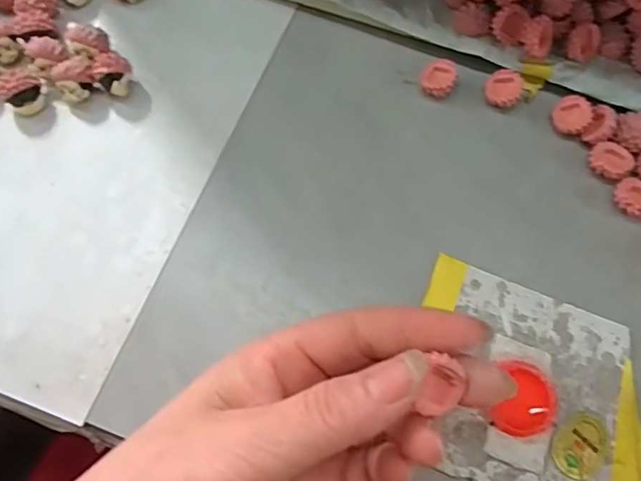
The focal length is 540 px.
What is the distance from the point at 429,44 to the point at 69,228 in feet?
0.70

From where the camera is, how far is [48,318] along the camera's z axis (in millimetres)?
250

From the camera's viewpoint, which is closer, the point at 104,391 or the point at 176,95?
the point at 104,391

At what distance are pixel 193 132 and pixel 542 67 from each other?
0.618 ft

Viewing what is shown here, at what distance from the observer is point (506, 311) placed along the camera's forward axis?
24.8 cm

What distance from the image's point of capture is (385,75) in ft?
0.97

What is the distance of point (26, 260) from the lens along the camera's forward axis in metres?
0.26

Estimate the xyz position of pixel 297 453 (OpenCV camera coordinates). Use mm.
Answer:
(-7, 65, 167)

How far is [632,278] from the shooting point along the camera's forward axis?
256 mm

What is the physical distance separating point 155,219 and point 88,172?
0.147ft

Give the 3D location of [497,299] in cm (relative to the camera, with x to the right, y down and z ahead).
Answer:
(8.3, 2.7, 25.0)

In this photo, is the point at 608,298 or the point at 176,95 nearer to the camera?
the point at 608,298

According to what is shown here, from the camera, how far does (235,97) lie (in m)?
0.29

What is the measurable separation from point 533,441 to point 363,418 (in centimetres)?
10.2

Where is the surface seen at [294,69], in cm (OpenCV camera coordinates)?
(-1.5, -9.6, 29.6)

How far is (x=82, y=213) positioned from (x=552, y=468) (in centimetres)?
24.3

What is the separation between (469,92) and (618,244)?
10.9 centimetres

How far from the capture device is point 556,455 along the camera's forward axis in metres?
0.23

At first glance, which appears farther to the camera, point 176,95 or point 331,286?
point 176,95

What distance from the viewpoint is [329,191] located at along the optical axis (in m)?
0.27

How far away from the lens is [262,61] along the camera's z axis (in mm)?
297
